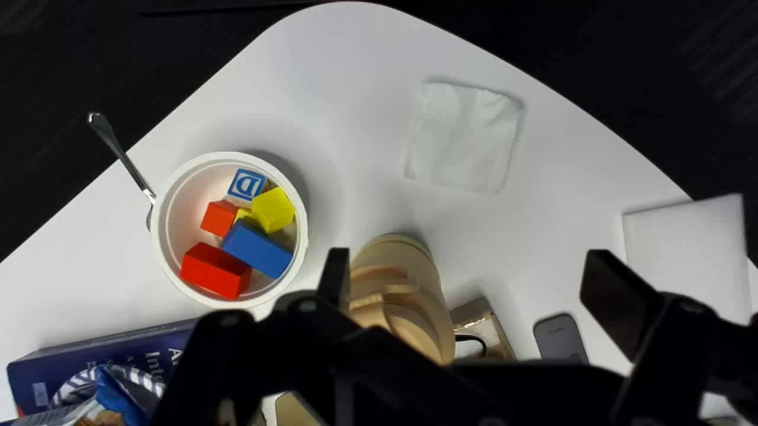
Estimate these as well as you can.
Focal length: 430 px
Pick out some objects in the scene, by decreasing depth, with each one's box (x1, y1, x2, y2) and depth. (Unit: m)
metal spoon: [86, 112, 156, 231], 0.495 m
blue book: [7, 319, 197, 417], 0.467 m
small wooden box: [451, 297, 516, 360], 0.457 m
white napkin: [405, 82, 523, 193], 0.457 m
white foam block: [623, 195, 751, 324], 0.454 m
blue wooden block: [227, 169, 266, 202], 0.453 m
red wooden block: [200, 201, 238, 238], 0.452 m
white bowl: [150, 152, 308, 309], 0.445 m
yellow wooden block: [250, 187, 295, 234], 0.441 m
red wooden block: [180, 243, 252, 300], 0.435 m
blue wooden block: [221, 220, 293, 279], 0.433 m

